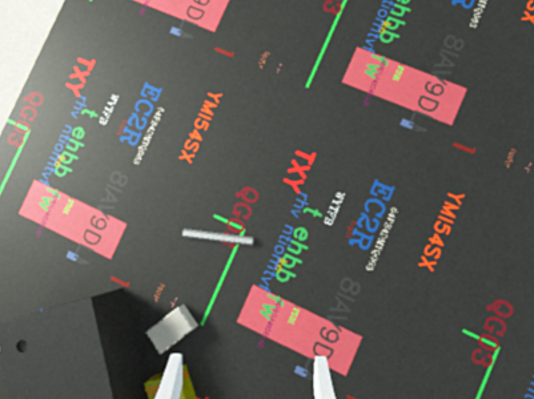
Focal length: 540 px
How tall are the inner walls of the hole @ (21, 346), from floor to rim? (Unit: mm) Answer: 4
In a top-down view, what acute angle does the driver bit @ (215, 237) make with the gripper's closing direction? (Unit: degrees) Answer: 6
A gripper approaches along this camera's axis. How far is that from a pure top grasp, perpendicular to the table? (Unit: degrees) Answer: 8
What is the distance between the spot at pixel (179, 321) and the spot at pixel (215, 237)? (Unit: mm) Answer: 77
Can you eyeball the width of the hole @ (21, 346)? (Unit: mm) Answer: 10
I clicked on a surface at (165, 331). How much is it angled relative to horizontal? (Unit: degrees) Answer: 0
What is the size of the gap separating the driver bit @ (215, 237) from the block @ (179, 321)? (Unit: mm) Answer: 59
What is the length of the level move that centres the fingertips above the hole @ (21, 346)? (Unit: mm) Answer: 235
